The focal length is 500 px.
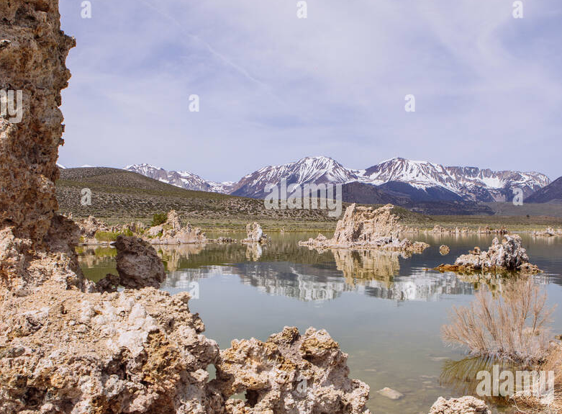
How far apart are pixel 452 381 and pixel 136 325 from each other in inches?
312

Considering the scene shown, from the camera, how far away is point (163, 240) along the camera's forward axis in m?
53.3

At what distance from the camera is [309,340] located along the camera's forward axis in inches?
180

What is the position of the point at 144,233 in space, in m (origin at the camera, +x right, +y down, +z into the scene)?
(-15.19, 3.09, 56.17)

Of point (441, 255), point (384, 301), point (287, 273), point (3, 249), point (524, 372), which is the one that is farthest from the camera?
point (441, 255)

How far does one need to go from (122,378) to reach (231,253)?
129 feet

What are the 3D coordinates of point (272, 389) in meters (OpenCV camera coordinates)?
(-0.07, 1.50, 4.00)

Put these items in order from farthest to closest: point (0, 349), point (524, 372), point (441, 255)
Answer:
point (441, 255) → point (524, 372) → point (0, 349)

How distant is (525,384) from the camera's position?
30.7 feet

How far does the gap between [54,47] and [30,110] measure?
664mm

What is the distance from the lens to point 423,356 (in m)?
11.3

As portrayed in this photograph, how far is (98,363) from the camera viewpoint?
320 centimetres

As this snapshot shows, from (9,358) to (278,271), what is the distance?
86.9ft

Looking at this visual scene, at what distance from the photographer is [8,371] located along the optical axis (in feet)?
9.88

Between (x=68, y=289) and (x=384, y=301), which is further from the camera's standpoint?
(x=384, y=301)

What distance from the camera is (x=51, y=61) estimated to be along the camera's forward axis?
4731 millimetres

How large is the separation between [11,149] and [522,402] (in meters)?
8.70

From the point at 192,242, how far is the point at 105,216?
82.6 ft

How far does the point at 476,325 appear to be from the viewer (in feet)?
37.5

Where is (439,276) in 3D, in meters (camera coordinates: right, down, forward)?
(8.91, 3.95, 27.32)

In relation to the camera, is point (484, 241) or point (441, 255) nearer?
point (441, 255)

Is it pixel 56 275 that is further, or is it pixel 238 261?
pixel 238 261

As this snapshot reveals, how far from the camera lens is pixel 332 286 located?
2375 cm
